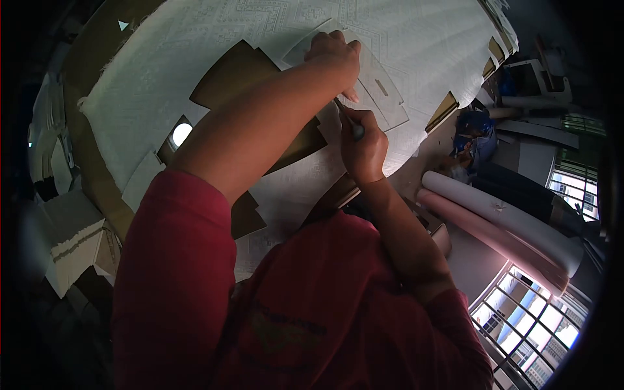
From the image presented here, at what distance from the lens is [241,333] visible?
126 mm

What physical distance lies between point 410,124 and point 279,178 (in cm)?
30.6

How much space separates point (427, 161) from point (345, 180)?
4.471 ft

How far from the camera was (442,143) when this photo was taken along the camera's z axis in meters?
1.457

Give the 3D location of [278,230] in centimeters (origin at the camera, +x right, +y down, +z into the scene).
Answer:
(-5.8, 7.6, 37.2)

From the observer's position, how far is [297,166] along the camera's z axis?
375 millimetres

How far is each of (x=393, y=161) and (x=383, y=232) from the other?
0.542ft

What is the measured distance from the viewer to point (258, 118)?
14.7cm

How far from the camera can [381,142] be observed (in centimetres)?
29.0

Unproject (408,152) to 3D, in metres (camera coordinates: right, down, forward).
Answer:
(0.221, -0.084, 0.398)

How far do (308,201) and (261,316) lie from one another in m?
0.253

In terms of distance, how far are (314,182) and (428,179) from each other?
137.2 centimetres

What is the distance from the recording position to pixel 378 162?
314 mm

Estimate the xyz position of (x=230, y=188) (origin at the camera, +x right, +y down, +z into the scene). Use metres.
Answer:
(-0.058, -0.001, 0.141)

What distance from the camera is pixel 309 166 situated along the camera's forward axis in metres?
0.378

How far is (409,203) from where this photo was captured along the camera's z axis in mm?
1340

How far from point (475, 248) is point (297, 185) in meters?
1.613

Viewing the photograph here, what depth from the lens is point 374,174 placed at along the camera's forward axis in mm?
321
